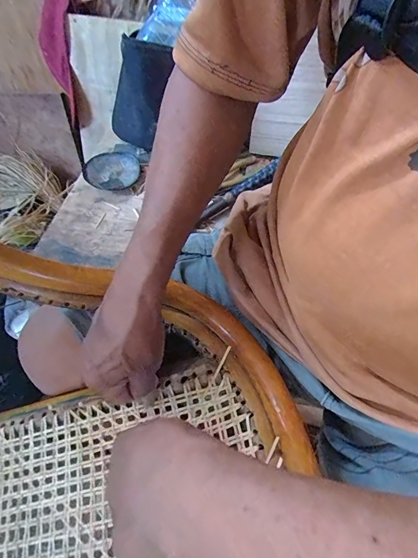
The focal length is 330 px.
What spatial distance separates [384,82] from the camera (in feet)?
0.602

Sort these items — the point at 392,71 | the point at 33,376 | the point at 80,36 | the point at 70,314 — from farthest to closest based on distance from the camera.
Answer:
the point at 80,36, the point at 33,376, the point at 70,314, the point at 392,71

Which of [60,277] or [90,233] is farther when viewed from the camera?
[90,233]

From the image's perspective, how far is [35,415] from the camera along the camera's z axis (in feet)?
1.196

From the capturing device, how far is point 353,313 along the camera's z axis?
0.236 metres

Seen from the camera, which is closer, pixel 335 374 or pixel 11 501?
pixel 335 374

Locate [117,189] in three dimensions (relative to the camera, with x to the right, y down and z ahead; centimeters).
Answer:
(-16.0, -15.9, 58.8)

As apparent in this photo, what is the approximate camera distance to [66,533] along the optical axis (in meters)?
0.306

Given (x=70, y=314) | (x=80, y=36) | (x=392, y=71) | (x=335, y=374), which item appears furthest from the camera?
(x=80, y=36)

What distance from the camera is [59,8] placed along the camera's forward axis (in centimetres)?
64.4

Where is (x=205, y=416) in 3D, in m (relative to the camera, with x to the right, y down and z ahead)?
(-0.003, 0.122, 0.306)

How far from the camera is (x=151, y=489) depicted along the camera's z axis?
7.25 inches

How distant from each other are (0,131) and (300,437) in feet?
3.610

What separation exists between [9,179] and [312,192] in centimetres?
89.9

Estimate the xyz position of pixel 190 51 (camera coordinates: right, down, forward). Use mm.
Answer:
(-14, -173, 247)

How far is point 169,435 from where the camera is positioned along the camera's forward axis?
7.79 inches

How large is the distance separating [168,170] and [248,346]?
0.570ft

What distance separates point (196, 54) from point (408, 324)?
244 mm

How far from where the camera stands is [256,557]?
5.58 inches

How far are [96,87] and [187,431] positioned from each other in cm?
73.4

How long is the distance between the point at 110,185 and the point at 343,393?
1.598 ft

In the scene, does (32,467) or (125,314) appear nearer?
(125,314)

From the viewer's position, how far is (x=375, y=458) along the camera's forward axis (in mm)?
294
